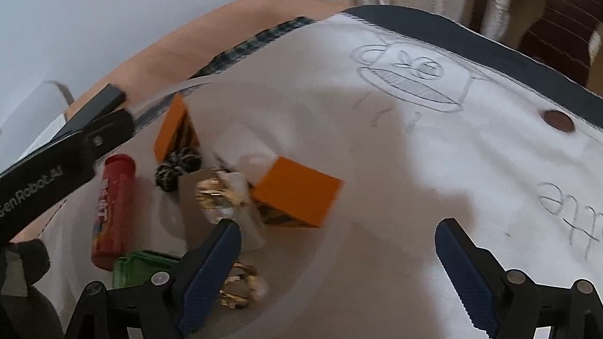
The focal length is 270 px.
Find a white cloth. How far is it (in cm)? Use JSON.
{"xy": [444, 135], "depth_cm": 22.1}
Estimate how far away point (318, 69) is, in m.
0.284
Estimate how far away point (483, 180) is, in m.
0.189
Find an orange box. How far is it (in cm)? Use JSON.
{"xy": [295, 189], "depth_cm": 13.9}
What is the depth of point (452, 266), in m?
0.090
